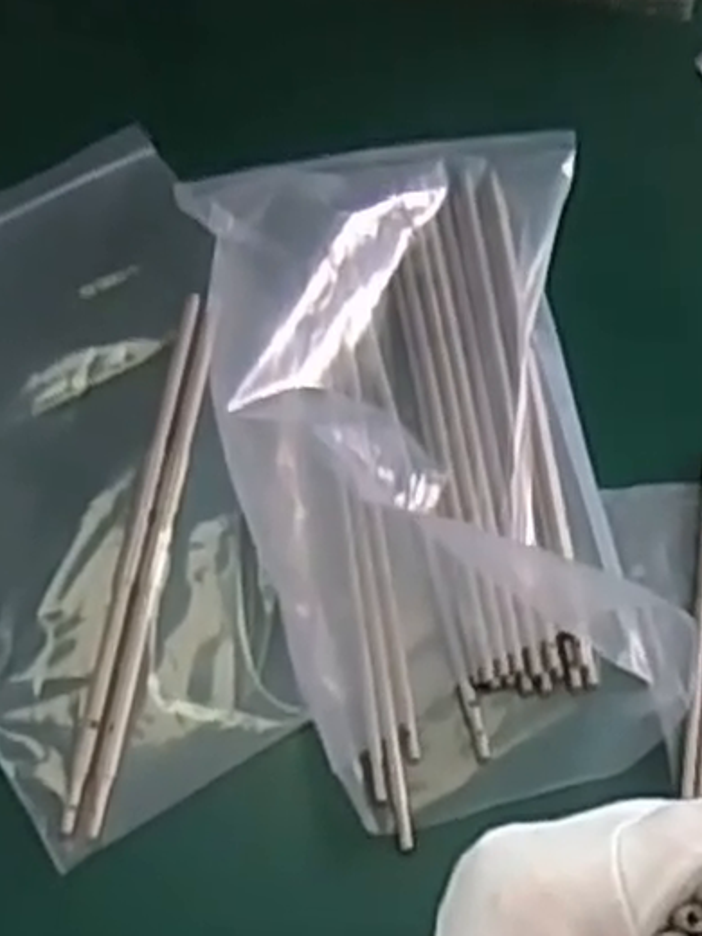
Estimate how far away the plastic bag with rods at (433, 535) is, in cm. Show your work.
Endpoints: (365, 149), (520, 799)
True size: about 28.1 cm
Size in the image = sqrt((520 - 365)^2 + (799 - 149)^2) = 668 px
Focal length: about 1350 px
Distance from the camera = focal length * true size / size in the image = 1350 * 28.1 / 668 = 56.8 cm
